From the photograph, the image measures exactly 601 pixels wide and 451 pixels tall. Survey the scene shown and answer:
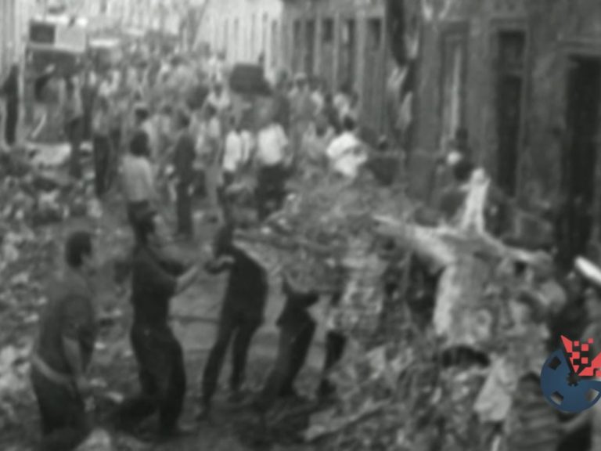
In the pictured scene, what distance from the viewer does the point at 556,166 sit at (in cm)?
1470

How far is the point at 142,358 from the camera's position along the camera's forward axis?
9.00m

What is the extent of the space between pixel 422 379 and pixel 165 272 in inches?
75.8

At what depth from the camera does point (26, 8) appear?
4367 cm

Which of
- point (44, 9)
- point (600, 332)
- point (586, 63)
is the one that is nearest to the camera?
point (600, 332)

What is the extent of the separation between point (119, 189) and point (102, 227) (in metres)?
2.99

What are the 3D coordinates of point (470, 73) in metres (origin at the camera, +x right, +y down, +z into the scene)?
(2.43, -2.17, 18.11)

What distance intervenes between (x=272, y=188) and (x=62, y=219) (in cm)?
333

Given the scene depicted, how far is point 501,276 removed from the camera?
8.32 metres

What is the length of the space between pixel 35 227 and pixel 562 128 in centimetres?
707

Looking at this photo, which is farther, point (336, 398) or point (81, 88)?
point (81, 88)

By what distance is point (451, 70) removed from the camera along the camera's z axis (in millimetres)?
19155

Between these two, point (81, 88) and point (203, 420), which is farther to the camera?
point (81, 88)

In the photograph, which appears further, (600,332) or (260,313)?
(260,313)

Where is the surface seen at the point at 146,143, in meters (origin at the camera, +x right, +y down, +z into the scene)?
(-1.59, -0.85, 13.02)

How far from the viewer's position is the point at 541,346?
296 inches

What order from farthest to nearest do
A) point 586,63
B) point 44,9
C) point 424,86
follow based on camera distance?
1. point 44,9
2. point 424,86
3. point 586,63

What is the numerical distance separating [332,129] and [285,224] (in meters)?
8.18

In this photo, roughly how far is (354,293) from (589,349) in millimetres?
3999

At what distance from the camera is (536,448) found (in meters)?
6.66

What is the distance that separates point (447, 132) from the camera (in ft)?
62.7

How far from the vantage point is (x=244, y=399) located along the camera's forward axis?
1009 centimetres

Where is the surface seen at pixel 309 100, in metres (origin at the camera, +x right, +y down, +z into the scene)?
(0.17, -2.32, 23.50)
